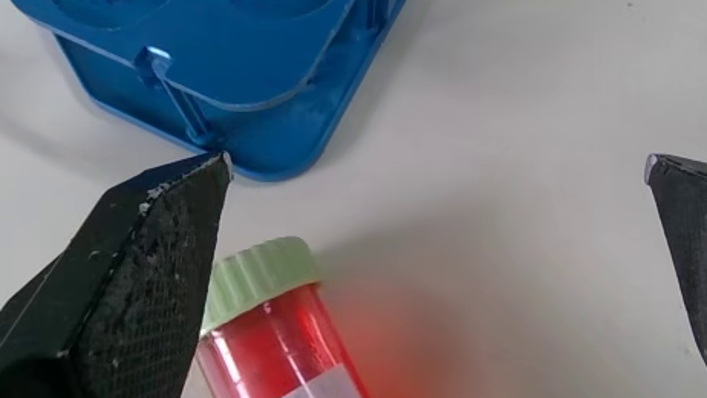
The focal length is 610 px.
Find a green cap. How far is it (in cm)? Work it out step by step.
Location: (263, 279)
Opposite edges: (238, 254), (261, 303)
Size in pixels = sqrt((261 - 238)**2 + (303 - 254)**2) = 54 px
Actual size ~ 1.2 cm
Distance = focal length * actual size / size in pixels = 610 * 1.2 / 54 = 13.6 cm
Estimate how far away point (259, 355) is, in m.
0.124
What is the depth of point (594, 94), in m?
0.176
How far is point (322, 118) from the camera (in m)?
0.163
